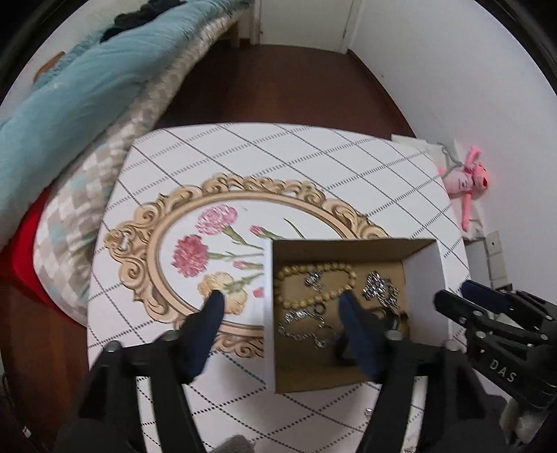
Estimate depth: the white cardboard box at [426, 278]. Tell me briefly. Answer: It's 7.6 inches away.
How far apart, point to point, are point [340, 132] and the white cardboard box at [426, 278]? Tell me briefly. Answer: That's roughly 10.4 inches.
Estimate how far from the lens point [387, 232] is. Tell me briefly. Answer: Approximately 10.2 inches.
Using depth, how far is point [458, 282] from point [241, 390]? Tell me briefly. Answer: ~13.2 inches
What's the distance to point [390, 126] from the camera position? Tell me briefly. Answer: Depth: 41.6 inches.
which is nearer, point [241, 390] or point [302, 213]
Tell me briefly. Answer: Point [241, 390] is closest.
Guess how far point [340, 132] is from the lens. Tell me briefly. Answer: Depth: 12.6 inches.
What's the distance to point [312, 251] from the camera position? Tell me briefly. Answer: About 7.6 inches.
